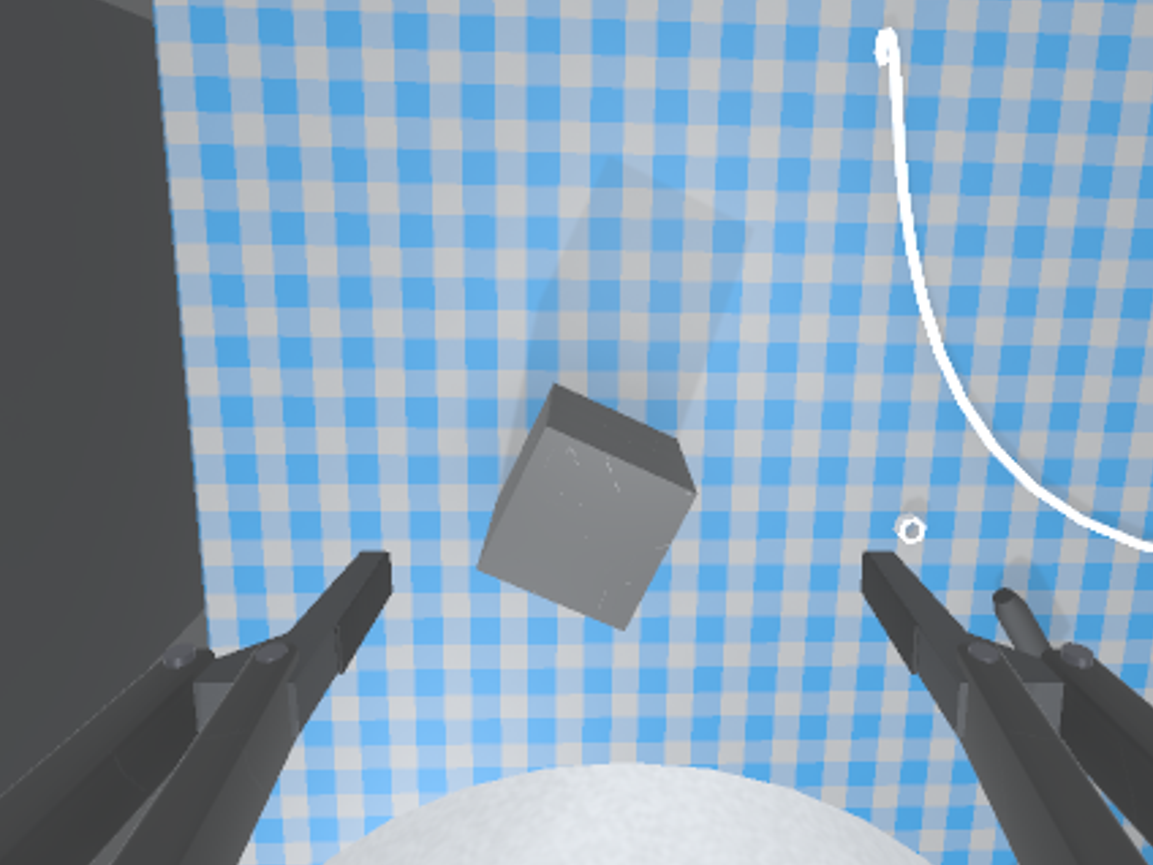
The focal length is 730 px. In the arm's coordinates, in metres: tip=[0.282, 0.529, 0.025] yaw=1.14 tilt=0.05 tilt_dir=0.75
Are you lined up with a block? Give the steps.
Block: pixel (588, 510)
Going straight down, the gripper lands at: (615, 463)
Offset right in the image ~ -0.008 m
Offset up in the image ~ -0.016 m
Image right, in the arm's axes = (cos(yaw), sin(yaw)) = (cos(1.14), sin(1.14)) = (0.418, 0.909)
Image up, in the arm's axes = (-sin(yaw), cos(yaw)) = (-0.909, 0.418)
Move = offset right * image right + offset up * image up = -0.008 * (0.418, 0.909) + (-0.016) * (-0.909, 0.418) = (0.011, -0.014) m
New position = tip + move = (0.282, 0.529) + (0.011, -0.014) = (0.293, 0.515) m
Distance to move = sqrt(0.011**2 + (-0.014)**2) = 0.018 m
Lined up (within 0.02 m)? 0.018 < 0.02, so yes
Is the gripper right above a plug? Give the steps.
Plug: pixel (1018, 624)
Going straight down, the gripper lands at: (615, 463)
Offset right in the image ~ 0.159 m
Offset up in the image ~ -0.085 m
Image right, in the arm's axes = (cos(yaw), sin(yaw)) = (cos(1.14), sin(1.14)) = (0.418, 0.909)
Image up, in the arm's axes = (-sin(yaw), cos(yaw)) = (-0.909, 0.418)
Move = offset right * image right + offset up * image up = 0.159 * (0.418, 0.909) + (-0.085) * (-0.909, 0.418) = (0.144, 0.109) m
New position = tip + move = (0.282, 0.529) + (0.144, 0.109) = (0.426, 0.638) m
Distance to move = sqrt(0.144**2 + 0.109**2) = 0.181 m
Lined up (within 0.02 m)? 0.181 >= 0.02, so no
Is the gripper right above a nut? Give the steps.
Nut: pixel (915, 534)
Going straight down, the gripper lands at: (615, 463)
Offset right in the image ~ 0.120 m
Offset up in the image ~ -0.052 m
Image right, in the arm's axes = (cos(yaw), sin(yaw)) = (cos(1.14), sin(1.14)) = (0.418, 0.909)
Image up, in the arm's axes = (-sin(yaw), cos(yaw)) = (-0.909, 0.418)
Move = offset right * image right + offset up * image up = 0.120 * (0.418, 0.909) + (-0.052) * (-0.909, 0.418) = (0.097, 0.087) m
New position = tip + move = (0.282, 0.529) + (0.097, 0.087) = (0.379, 0.616) m
Distance to move = sqrt(0.097**2 + 0.087**2) = 0.130 m
Lined up (within 0.02 m)? 0.130 >= 0.02, so no
